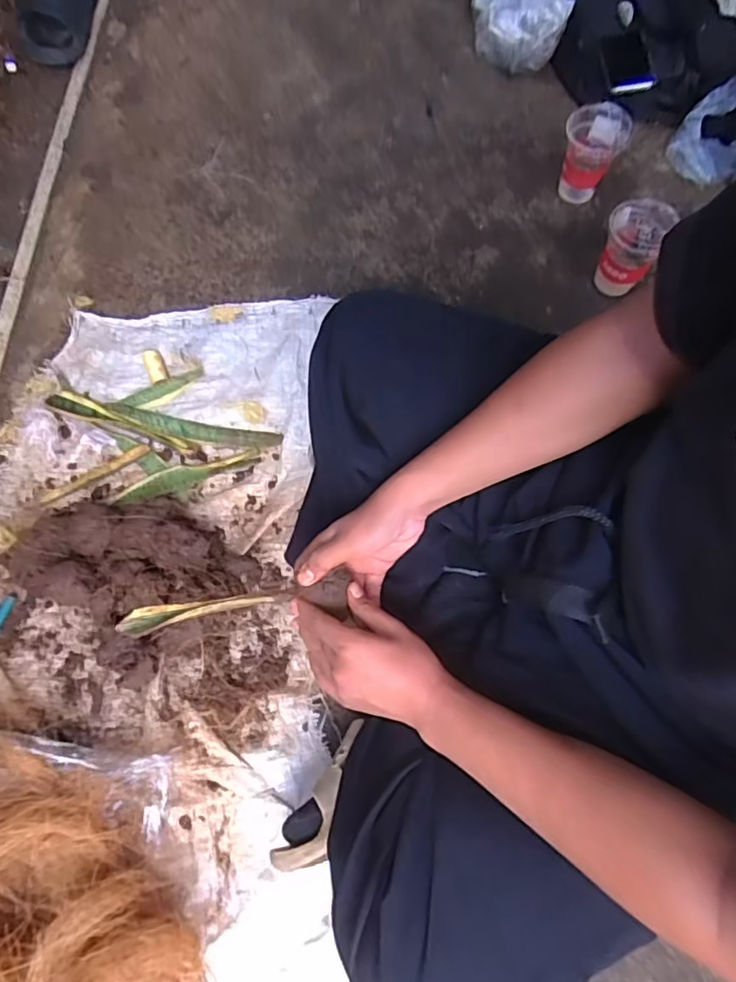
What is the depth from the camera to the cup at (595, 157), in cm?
87.7
